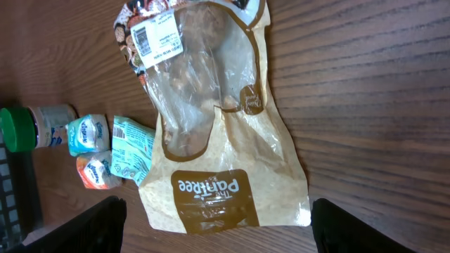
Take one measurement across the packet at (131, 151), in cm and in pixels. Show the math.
True size ≈ 7.0 cm
Endpoints: (128, 178), (135, 121)
Size in the image = √((135 − 128)² + (178 − 121)²) = 57 px
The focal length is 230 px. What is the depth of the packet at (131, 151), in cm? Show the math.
Distance from the camera = focal length × true size ÷ size in the image = 230 × 7.0 ÷ 57 = 28.2 cm
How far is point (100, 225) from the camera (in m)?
0.074
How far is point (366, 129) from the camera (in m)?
0.153
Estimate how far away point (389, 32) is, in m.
0.139
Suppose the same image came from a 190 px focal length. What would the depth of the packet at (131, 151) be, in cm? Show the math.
Distance from the camera = focal length × true size ÷ size in the image = 190 × 7.0 ÷ 57 = 23.3 cm
